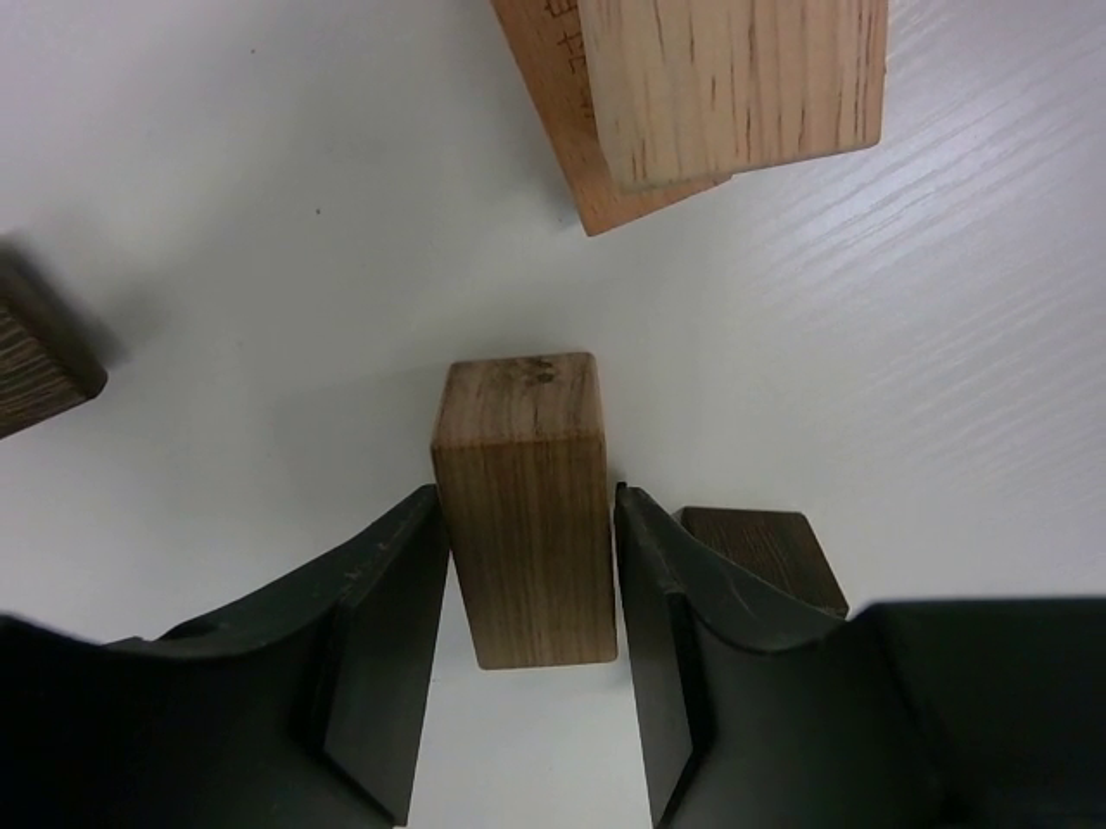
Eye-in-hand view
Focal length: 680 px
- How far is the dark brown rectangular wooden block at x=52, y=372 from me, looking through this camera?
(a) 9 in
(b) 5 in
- b
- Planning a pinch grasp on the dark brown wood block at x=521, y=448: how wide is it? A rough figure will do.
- 1 in
